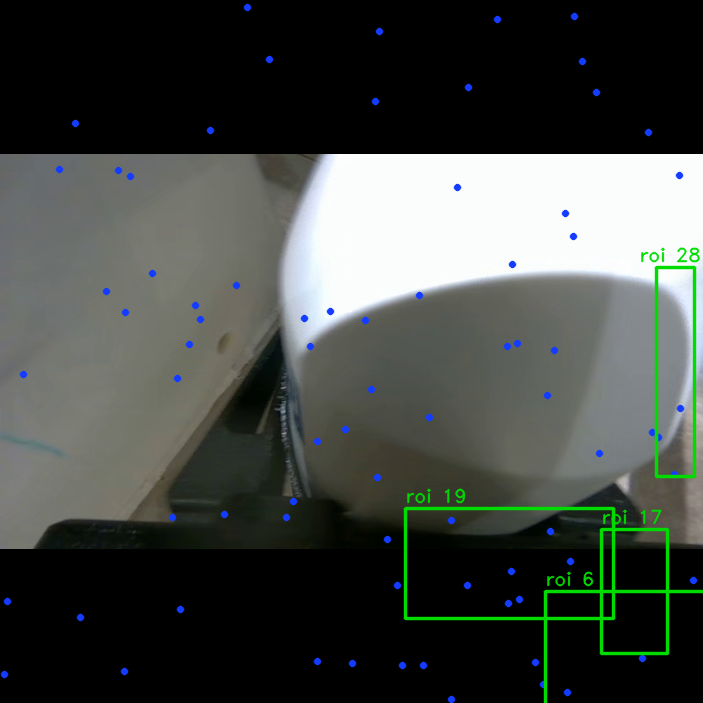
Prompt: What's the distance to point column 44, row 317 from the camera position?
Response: That's 15.1 cm.

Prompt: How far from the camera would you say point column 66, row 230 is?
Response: Roughly 14.8 cm.

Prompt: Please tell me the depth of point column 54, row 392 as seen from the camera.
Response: The depth is 16.3 cm.

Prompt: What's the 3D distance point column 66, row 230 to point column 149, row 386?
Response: Around 9.6 cm, point to point.

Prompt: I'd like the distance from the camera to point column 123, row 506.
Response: Estimated at 22.1 cm.

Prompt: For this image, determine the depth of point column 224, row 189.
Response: 21.8 cm.

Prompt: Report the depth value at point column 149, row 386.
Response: Roughly 21.1 cm from the viewpoint.

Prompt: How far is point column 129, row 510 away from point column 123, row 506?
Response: My estimate is 0.8 cm.

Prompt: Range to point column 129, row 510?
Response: Its depth is about 22.7 cm.

